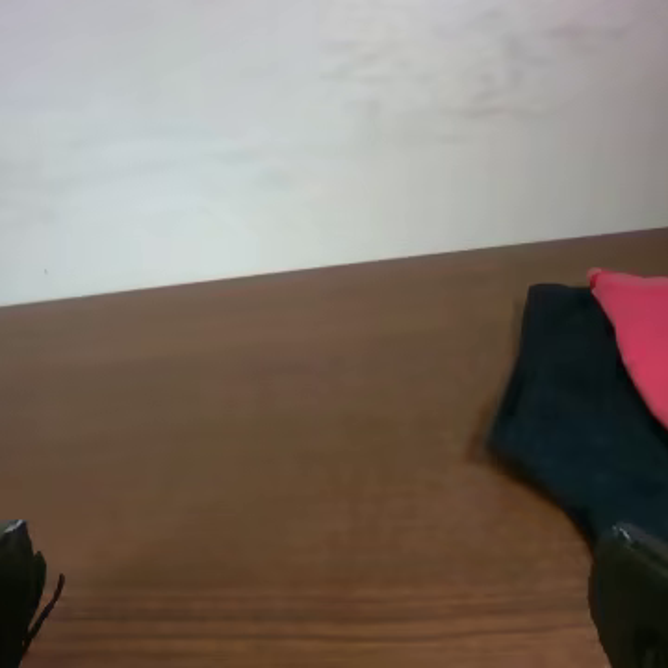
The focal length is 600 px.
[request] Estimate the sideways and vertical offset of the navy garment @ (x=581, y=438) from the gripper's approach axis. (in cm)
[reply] Shift 14.7 cm right and 12.0 cm down.
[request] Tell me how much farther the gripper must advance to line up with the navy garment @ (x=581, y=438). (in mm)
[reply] It's 206 mm.
